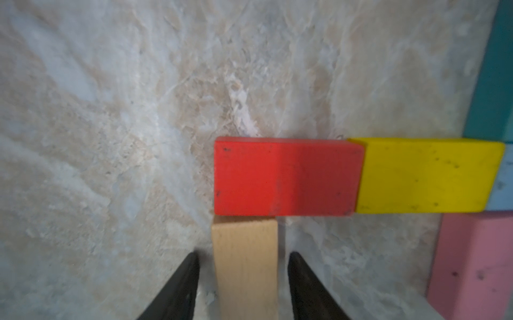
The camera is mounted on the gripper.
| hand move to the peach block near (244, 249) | left by 0.1 centimetres, up by 1.9 centimetres, back by 0.8 centimetres |
